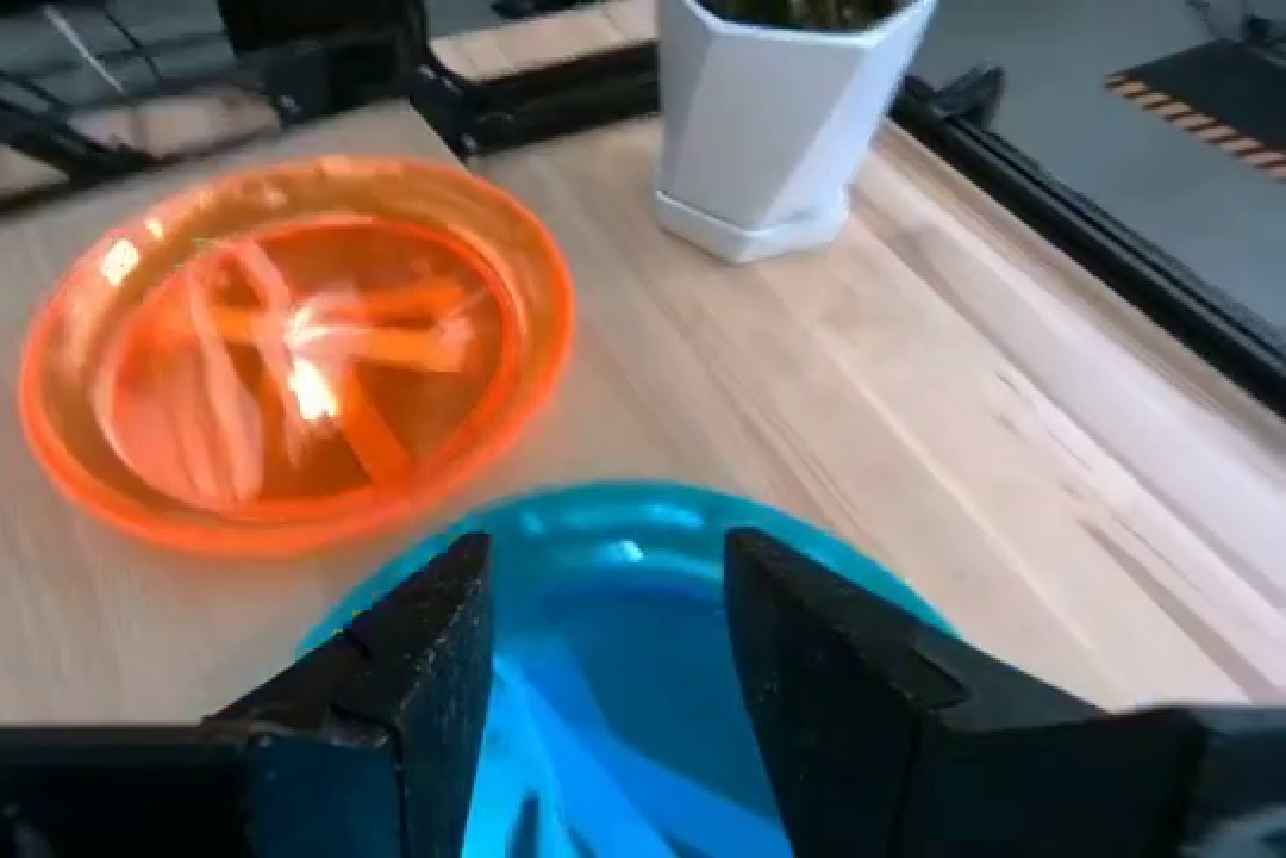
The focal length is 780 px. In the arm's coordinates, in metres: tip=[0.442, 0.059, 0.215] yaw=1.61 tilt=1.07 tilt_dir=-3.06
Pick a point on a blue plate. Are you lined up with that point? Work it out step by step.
Blue plate: pixel (622, 759)
Where the gripper would land if it went straight down: (613, 738)
Gap right in the image ≈ 0.002 m
Gap up in the image ≈ -0.004 m
Image right, in the arm's axes = (cos(yaw), sin(yaw)) = (cos(1.61), sin(1.61)) = (-0.039, 0.999)
Image up, in the arm's axes = (-sin(yaw), cos(yaw)) = (-0.999, -0.039)
Move = gap right × image right + gap up × image up = 0.002 × (-0.039, 0.999) + (-0.004) × (-0.999, -0.039) = (0.004, 0.002) m
Goal = tip + move = (0.442, 0.059) + (0.004, 0.002) = (0.446, 0.061) m
Length of the move = √(0.004² + 0.002²) = 0.004 m
Lined up (within 0.02 m)? 0.004 < 0.02, so yes
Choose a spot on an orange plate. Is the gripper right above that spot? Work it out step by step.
Orange plate: pixel (294, 358)
Where the gripper would land if it went straight down: (613, 738)
Gap right in the image ≈ -0.090 m
Gap up in the image ≈ 0.112 m
Image right, in the arm's axes = (cos(yaw), sin(yaw)) = (cos(1.61), sin(1.61)) = (-0.039, 0.999)
Image up, in the arm's axes = (-sin(yaw), cos(yaw)) = (-0.999, -0.039)
Move = gap right × image right + gap up × image up = -0.090 × (-0.039, 0.999) + 0.112 × (-0.999, -0.039) = (-0.108, -0.094) m
Goal = tip + move = (0.442, 0.059) + (-0.108, -0.094) = (0.334, -0.035) m
Length of the move = √((-0.108)² + (-0.094)²) = 0.143 m
Lined up (within 0.02 m)? 0.143 ≥ 0.02, so no
